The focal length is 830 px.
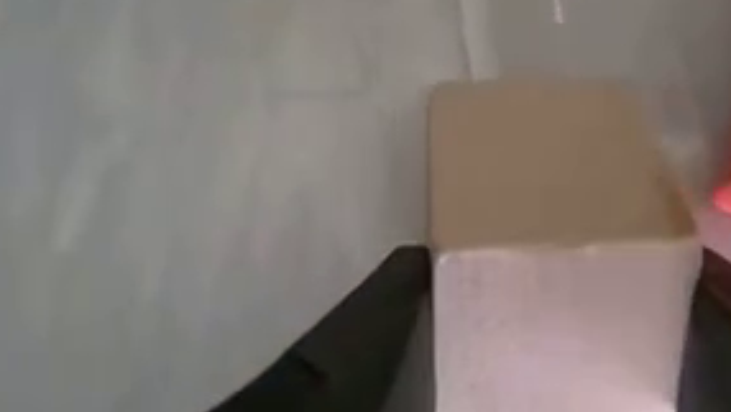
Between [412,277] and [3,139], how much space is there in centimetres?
6.8

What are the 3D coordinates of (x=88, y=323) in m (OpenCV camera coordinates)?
(-0.037, 0.016, 0.119)

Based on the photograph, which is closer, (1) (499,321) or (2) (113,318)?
(1) (499,321)

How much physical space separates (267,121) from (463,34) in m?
0.033

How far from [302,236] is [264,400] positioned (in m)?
0.053

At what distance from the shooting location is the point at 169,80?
0.126m

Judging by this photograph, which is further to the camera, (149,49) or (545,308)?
(149,49)

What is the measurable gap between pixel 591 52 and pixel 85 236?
0.079m

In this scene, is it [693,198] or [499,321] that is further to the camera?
[693,198]

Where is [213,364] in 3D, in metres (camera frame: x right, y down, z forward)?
(-0.020, 0.021, 0.117)

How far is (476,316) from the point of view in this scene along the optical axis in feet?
0.302

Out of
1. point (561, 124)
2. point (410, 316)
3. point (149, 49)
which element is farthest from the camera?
point (149, 49)

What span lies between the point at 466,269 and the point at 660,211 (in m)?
0.023

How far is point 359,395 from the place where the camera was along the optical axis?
69 mm

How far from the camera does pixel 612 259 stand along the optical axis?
0.287ft

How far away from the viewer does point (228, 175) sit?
4.83 inches

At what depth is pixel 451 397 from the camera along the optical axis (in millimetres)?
98

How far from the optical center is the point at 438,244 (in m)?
0.090

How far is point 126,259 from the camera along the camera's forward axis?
0.396ft

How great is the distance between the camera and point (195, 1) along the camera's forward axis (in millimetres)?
129

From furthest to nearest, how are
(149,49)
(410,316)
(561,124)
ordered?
(149,49)
(561,124)
(410,316)

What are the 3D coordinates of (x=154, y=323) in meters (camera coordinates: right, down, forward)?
(-0.028, 0.016, 0.118)
